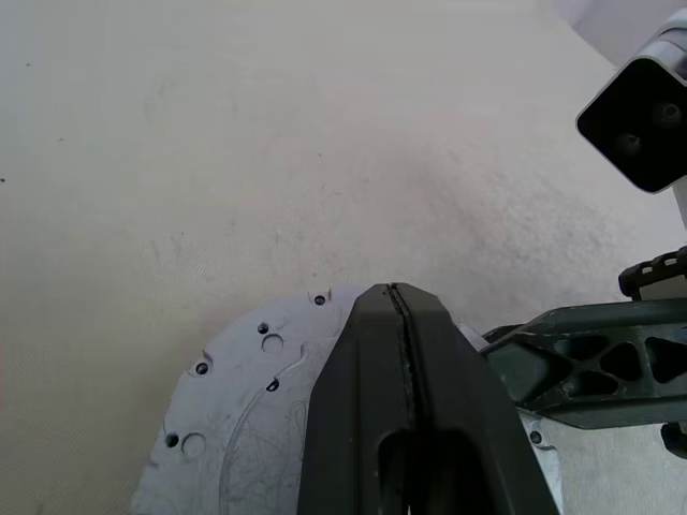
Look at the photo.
### Is it pixel (420, 341) or pixel (481, 255) that's closer to the camera?
Pixel (420, 341)

### Give me the depth of pixel (311, 105).
215 mm

### Which one is closer up, pixel (133, 209) or pixel (500, 152)?
Pixel (133, 209)

### Please give distance of pixel (481, 255) from pixel (311, 105).
114 mm

### Quick check: how far is pixel (500, 152) from pixel (420, 341)?
232 mm

### Pixel (550, 292) is how far from pixel (133, 209)?
192 mm

### How far from the camera would you say pixel (550, 292) is?
213 mm

